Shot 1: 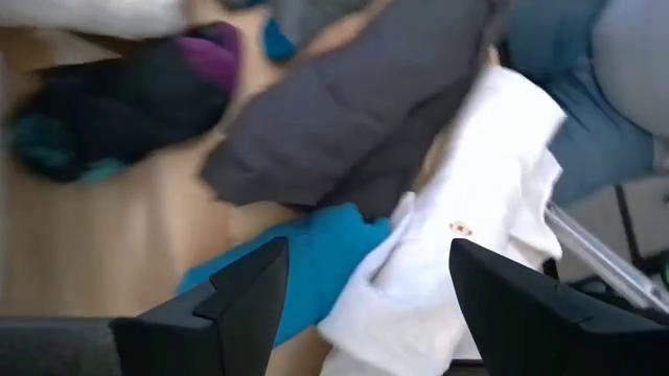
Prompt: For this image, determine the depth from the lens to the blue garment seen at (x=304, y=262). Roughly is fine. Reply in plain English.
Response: In this image, the depth of the blue garment seen at (x=304, y=262) is roughly 22 cm.

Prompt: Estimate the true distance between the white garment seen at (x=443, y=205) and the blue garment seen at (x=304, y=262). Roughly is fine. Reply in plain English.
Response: The estimated distance from the blue garment seen at (x=304, y=262) to the white garment seen at (x=443, y=205) is 11 cm.

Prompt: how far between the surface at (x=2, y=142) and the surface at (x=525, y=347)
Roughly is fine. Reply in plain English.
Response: The real-world distance between the surface at (x=2, y=142) and the surface at (x=525, y=347) is approximately 30 cm.

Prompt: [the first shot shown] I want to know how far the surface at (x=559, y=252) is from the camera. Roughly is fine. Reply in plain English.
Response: The distance between the camera and the surface at (x=559, y=252) comes out to 35 cm.

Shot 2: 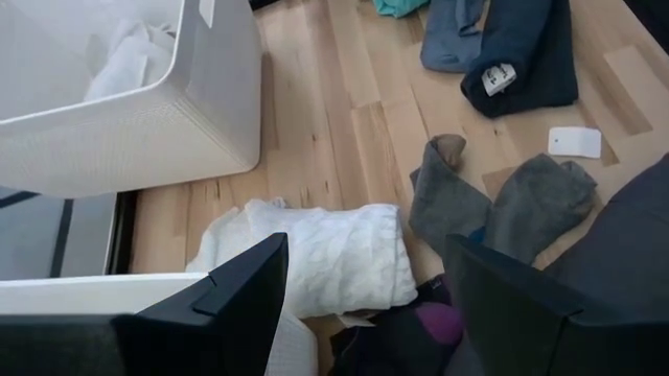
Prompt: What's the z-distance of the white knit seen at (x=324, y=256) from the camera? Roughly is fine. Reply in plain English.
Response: The distance between the lens and the white knit seen at (x=324, y=256) is 31 cm.

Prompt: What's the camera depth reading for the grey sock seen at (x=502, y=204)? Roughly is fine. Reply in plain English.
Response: The grey sock seen at (x=502, y=204) has a depth from the camera of 34 cm.

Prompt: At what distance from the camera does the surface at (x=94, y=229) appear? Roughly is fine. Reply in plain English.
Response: The surface at (x=94, y=229) lies at roughly 50 cm from the camera.

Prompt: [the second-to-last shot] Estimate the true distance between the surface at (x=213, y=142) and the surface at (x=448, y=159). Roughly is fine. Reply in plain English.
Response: The segment joining the surface at (x=213, y=142) and the surface at (x=448, y=159) has a length of 19 cm.

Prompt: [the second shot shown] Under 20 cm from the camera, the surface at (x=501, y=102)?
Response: no

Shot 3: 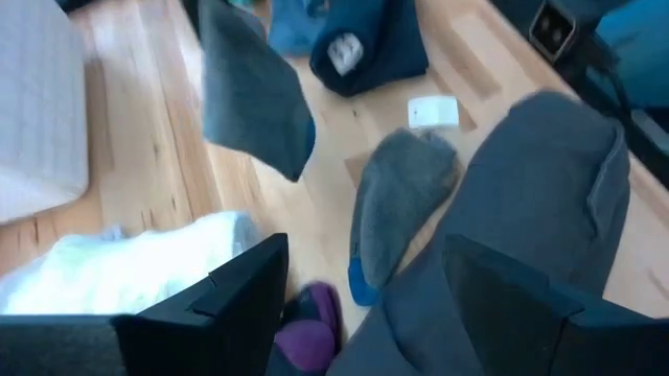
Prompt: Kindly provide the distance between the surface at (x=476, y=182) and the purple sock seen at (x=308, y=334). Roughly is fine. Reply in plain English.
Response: Straight-line distance, the surface at (x=476, y=182) to the purple sock seen at (x=308, y=334): 17 cm.

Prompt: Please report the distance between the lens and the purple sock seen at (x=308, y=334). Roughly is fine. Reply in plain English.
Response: In this image, the depth of the purple sock seen at (x=308, y=334) is roughly 25 cm.

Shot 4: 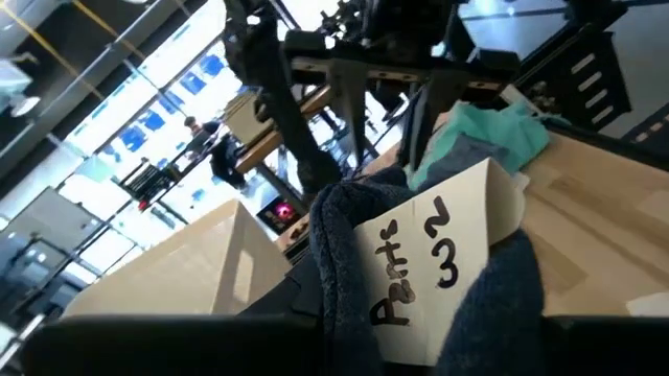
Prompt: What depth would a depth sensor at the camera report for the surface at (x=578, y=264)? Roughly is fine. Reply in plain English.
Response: From where the picture was taken, the surface at (x=578, y=264) is about 36 cm away.

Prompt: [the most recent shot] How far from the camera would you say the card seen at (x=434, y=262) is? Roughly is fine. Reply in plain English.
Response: In camera coordinates, the card seen at (x=434, y=262) has a depth of 7 cm.

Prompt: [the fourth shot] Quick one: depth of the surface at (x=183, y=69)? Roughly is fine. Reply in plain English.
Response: The camera sees the surface at (x=183, y=69) at a depth of 384 cm.

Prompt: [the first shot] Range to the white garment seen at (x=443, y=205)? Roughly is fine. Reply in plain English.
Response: The camera sees the white garment seen at (x=443, y=205) at a depth of 26 cm.

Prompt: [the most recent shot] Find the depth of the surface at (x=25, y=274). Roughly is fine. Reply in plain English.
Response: Relative to the camera, the surface at (x=25, y=274) sits at a depth of 351 cm.

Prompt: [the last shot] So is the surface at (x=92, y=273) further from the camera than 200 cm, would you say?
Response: yes

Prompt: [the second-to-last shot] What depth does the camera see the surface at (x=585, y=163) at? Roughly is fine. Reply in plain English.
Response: Along the camera's viewing axis, the surface at (x=585, y=163) is 22 cm out.

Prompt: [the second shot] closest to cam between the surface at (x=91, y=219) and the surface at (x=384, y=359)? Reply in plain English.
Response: Of the surface at (x=91, y=219) and the surface at (x=384, y=359), the lower depth value goes to the surface at (x=384, y=359).

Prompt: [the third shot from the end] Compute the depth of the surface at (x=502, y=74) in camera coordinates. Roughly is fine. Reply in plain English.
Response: From the look of it, the surface at (x=502, y=74) is 38 cm from the camera.

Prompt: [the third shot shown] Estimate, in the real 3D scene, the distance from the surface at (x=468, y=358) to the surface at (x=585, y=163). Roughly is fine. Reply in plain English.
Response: Measured in 3D, the distance from the surface at (x=468, y=358) to the surface at (x=585, y=163) is 14 cm.

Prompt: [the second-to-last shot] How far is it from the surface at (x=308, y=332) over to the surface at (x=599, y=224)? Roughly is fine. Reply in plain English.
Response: distance from the surface at (x=308, y=332) to the surface at (x=599, y=224) is roughly 21 cm

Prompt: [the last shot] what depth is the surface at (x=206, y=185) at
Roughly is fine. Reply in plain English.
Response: The depth of the surface at (x=206, y=185) is 402 cm.

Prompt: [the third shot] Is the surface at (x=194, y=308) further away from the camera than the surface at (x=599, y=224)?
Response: no

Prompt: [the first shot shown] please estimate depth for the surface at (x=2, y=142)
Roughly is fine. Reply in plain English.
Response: The camera depth at the surface at (x=2, y=142) is 22 cm.

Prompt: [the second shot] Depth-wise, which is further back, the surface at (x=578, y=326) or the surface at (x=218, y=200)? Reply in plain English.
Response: Checking the surface at (x=578, y=326) against the surface at (x=218, y=200), the farther from the camera turns out to be the surface at (x=218, y=200).

